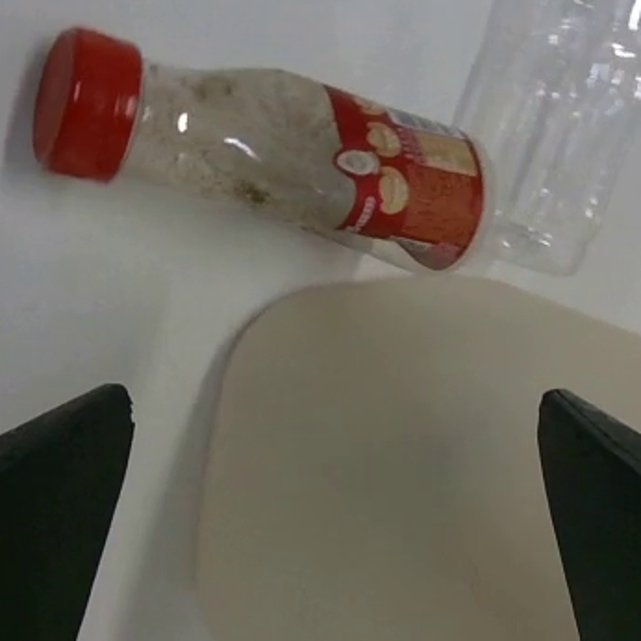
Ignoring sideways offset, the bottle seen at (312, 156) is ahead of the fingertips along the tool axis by 10 centimeters.
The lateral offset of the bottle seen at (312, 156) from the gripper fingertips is 1 centimeter left.
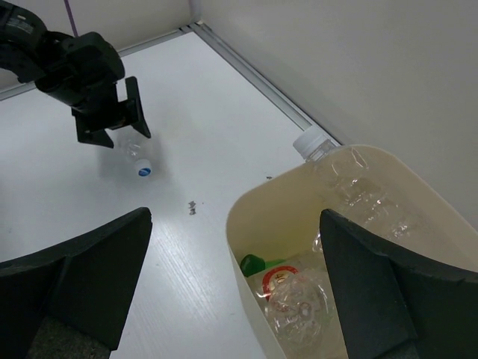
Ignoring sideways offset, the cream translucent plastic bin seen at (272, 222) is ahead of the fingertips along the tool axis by 10 centimeters.
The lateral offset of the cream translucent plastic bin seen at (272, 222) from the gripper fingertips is 4 centimeters right.
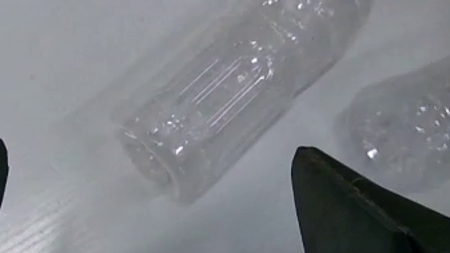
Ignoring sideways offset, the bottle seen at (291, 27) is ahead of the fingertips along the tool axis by 13 centimeters.
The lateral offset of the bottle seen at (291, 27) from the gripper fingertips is 7 centimeters right.
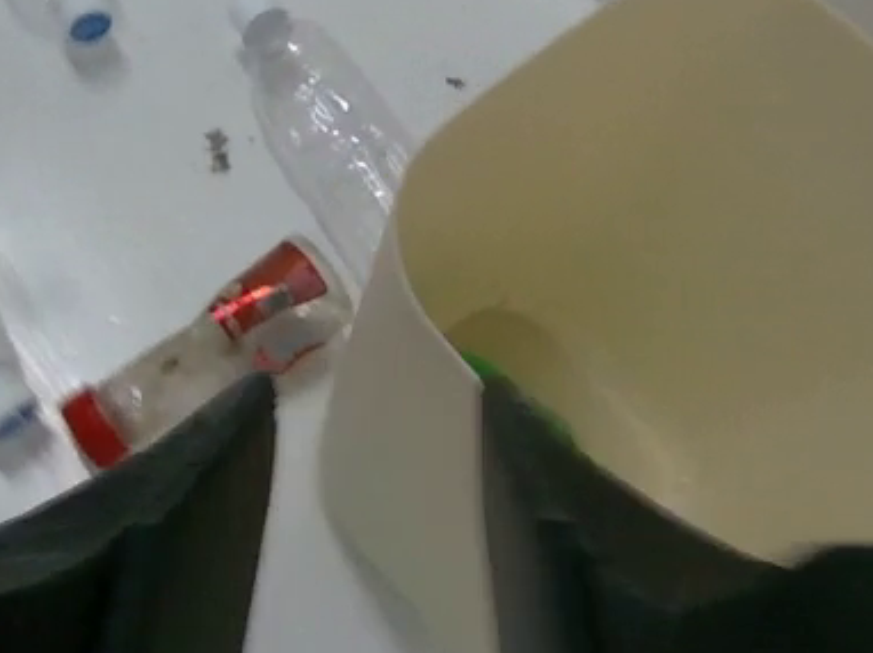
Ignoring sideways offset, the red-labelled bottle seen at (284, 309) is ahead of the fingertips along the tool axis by 19 centimeters.
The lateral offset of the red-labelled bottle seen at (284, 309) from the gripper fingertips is 6 centimeters left.
